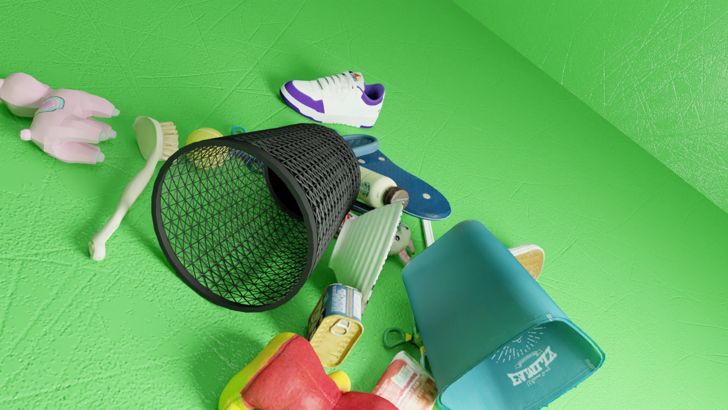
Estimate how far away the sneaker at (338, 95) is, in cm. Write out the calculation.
Edge pixels: (279, 89), (383, 103)
Physical size parallel to the image plane ≈ 22.6 cm
Size in pixels = sqrt((383 - 279)^2 + (103 - 89)^2) = 105 px
Focal length ≈ 520 px
Distance = focal length * physical size / size in pixels = 520 * 22.6 / 105 = 111.9 cm
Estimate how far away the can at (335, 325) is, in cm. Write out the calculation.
Edge pixels: (359, 291), (320, 361)
Physical size parallel to the image plane ≈ 10.2 cm
Size in pixels = sqrt((359 - 320)^2 + (361 - 291)^2) = 80 px
Distance = focal length * physical size / size in pixels = 520 * 10.2 / 80 = 66.3 cm
